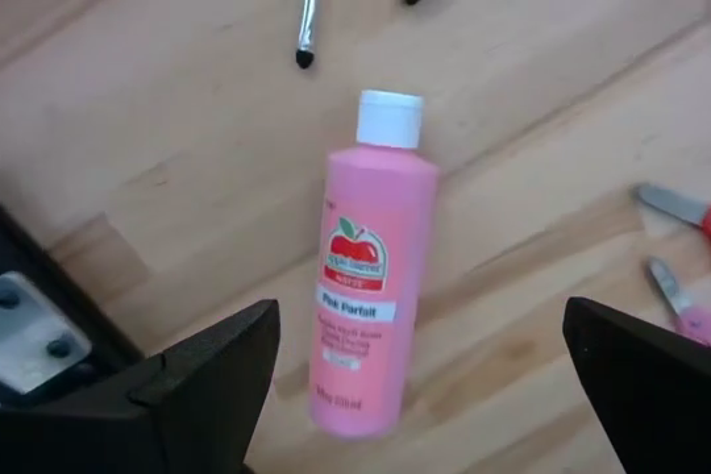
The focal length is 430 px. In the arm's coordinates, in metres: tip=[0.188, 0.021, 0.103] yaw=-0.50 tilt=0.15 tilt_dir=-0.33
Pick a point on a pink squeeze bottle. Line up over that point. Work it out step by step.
Pink squeeze bottle: pixel (382, 179)
Spot straight below the gripper: (382, 229)
Error right in the picture ≈ 0.000 m
Error up in the picture ≈ 0.021 m
Picture right, in the arm's axes = (cos(yaw), sin(yaw)) = (cos(-0.50), sin(-0.50)) = (0.878, -0.479)
Picture up, in the arm's axes = (-sin(yaw), cos(yaw)) = (0.479, 0.878)
Move = error right × picture right + error up × picture up = 0.000 × (0.878, -0.479) + 0.021 × (0.479, 0.878) = (0.010, 0.018) m
Target = tip + move = (0.188, 0.021) + (0.010, 0.018) = (0.198, 0.039) m
Length of the move = √(0.010² + 0.018²) = 0.021 m
Lined up to begin with (within 0.02 m)? 0.021 ≥ 0.02, so no
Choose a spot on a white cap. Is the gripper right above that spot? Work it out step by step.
White cap: pixel (390, 111)
Spot straight below the gripper: (382, 229)
Error right in the picture ≈ 0.005 m
Error up in the picture ≈ 0.047 m
Picture right, in the arm's axes = (cos(yaw), sin(yaw)) = (cos(-0.50), sin(-0.50)) = (0.878, -0.479)
Picture up, in the arm's axes = (-sin(yaw), cos(yaw)) = (0.479, 0.878)
Move = error right × picture right + error up × picture up = 0.005 × (0.878, -0.479) + 0.047 × (0.479, 0.878) = (0.027, 0.039) m
Target = tip + move = (0.188, 0.021) + (0.027, 0.039) = (0.215, 0.060) m
Length of the move = √(0.027² + 0.039²) = 0.047 m
Lined up (within 0.02 m)? 0.047 ≥ 0.02, so no
